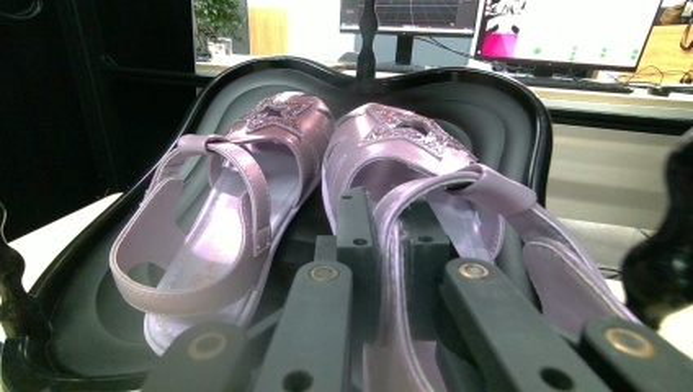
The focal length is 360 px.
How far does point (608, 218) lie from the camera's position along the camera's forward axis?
1523 mm

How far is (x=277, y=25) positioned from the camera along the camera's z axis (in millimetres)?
3736

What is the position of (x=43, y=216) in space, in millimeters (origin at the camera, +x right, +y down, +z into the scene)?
(-1055, 74, 1228)

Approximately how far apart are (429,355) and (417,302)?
1.1 centimetres

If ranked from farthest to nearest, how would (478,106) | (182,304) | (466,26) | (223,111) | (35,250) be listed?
(466,26)
(35,250)
(223,111)
(478,106)
(182,304)

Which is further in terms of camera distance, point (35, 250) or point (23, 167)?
point (23, 167)

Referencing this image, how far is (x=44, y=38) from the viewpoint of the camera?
113.3cm

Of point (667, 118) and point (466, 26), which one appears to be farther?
point (466, 26)

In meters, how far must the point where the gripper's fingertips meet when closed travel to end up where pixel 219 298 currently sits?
0.076

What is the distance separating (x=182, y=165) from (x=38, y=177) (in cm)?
140.1

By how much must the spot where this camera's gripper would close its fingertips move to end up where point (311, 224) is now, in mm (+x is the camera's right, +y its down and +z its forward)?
(-30, 11, 106)

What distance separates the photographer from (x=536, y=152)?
0.763ft

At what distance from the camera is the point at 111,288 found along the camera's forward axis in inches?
8.05

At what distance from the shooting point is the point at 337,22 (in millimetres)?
1672

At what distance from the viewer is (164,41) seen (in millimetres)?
1264

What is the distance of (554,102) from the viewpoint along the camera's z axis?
111.0 centimetres

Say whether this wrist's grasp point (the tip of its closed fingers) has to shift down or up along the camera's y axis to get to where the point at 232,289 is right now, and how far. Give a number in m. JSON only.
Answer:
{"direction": "down", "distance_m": 0.032}

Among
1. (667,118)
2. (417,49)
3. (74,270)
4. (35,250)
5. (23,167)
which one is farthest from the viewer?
(417,49)

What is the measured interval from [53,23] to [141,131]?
416mm

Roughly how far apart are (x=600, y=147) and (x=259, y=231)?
5.385 ft

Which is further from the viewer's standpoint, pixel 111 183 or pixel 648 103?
pixel 111 183

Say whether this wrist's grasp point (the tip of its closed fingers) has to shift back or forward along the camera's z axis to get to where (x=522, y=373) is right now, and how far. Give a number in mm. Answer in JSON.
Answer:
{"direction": "back", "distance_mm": 66}

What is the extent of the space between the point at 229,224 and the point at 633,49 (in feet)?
5.651

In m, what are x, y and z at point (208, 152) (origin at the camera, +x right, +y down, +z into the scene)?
(-0.062, -0.019, 0.160)

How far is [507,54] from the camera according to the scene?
4.887 feet

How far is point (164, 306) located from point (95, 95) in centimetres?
140.0

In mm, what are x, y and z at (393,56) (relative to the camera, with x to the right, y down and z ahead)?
(234, -692, 1763)
